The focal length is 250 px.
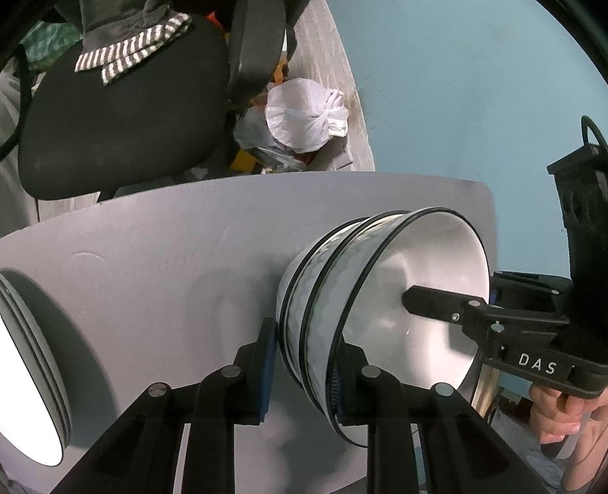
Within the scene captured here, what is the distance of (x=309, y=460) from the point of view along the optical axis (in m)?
0.181

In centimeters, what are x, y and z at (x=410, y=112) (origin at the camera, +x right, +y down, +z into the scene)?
(19.6, -25.1, 36.8)

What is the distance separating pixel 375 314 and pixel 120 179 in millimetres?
407

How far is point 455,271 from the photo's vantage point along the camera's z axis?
11.7 cm

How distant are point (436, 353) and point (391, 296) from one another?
0.049 meters

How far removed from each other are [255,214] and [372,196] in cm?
9.4

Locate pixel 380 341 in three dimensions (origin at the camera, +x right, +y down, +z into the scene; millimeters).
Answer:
(51, 62, 148)

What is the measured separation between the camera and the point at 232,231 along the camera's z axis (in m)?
0.150

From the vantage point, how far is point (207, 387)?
63 millimetres

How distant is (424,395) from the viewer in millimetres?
63

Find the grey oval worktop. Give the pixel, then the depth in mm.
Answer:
(161, 280), 134 mm

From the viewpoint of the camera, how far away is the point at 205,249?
0.473 ft

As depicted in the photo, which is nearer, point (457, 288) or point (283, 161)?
point (457, 288)

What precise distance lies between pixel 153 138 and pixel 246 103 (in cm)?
31.2

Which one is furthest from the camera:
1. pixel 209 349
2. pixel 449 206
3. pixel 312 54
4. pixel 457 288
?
pixel 312 54

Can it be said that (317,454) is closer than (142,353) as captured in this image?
No

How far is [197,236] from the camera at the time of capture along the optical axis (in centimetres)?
14.2

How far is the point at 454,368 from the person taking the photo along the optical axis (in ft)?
0.376
